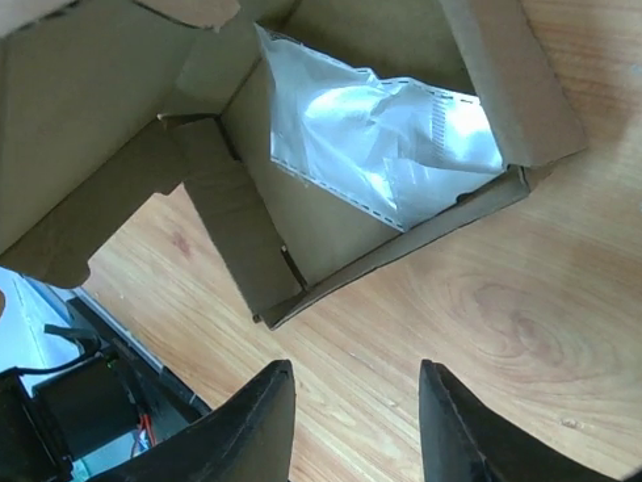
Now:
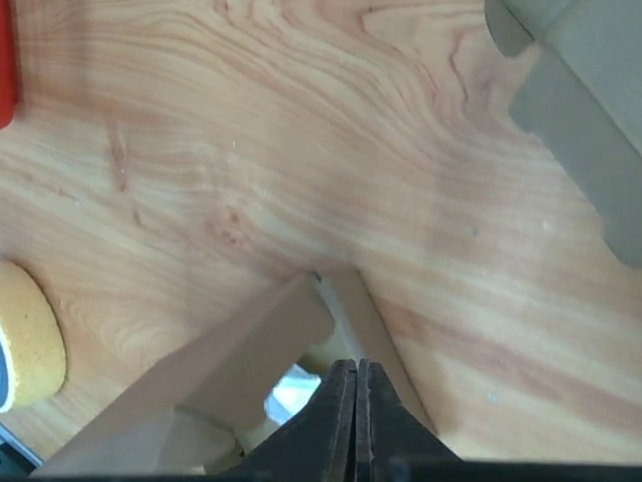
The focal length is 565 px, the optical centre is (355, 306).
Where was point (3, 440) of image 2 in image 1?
[76, 296]
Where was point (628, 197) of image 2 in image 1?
out of view
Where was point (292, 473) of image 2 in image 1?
on the gripper
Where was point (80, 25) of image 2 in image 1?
out of view
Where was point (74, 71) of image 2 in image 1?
out of view
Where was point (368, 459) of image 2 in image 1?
on the gripper
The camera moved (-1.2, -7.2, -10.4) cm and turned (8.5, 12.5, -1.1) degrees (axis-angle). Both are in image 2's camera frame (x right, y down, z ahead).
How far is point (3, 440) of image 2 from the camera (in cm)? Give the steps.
Match in image 1: (76, 296)
Lens distortion: small
With the camera's turn undone = (76, 296) rotated by (-8.5, -12.5, 1.1) degrees = (-103, 378)
Disparity in x = -103 - 3 = -106 px
Pixels from centre = -103 - 355 = -458 px
Depth = (focal length * move right - pixels from centre * move ahead) / disparity = (565 * (-1.2) - (-458) * (-10.4)) / (-106) = (-678 - 4763.2) / (-106) = -5441.2 / (-106) = 51.3 cm
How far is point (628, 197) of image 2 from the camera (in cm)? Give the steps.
Match in image 1: out of view, so can't triangulate
Estimated depth ≈ 16.8 cm
